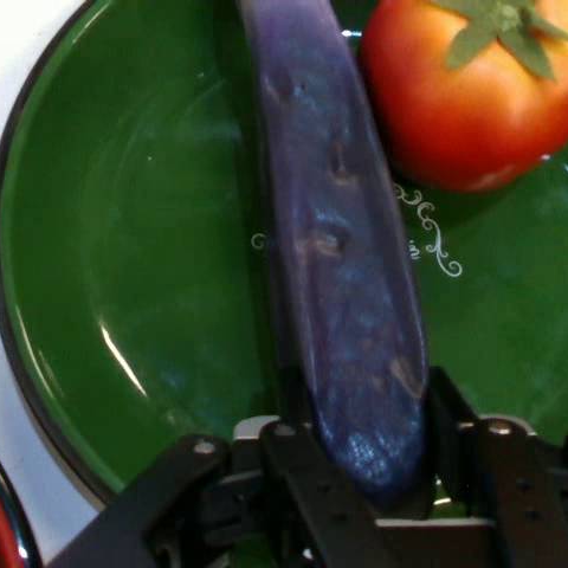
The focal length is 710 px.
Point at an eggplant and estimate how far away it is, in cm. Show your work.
Position in the image: (341, 241)
Endpoints: (279, 259), (406, 237)
Apparent size = √((406 − 279)² + (259 − 237)²) = 129 px
Physical size ≈ 3.2 cm
Depth = focal length × physical size ÷ apparent size = 710 × 3.2 ÷ 129 = 17.6 cm
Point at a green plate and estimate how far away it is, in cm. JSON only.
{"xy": [126, 224], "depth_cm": 24.1}
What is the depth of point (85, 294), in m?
0.228
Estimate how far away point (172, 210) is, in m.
0.245
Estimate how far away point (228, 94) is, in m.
0.256
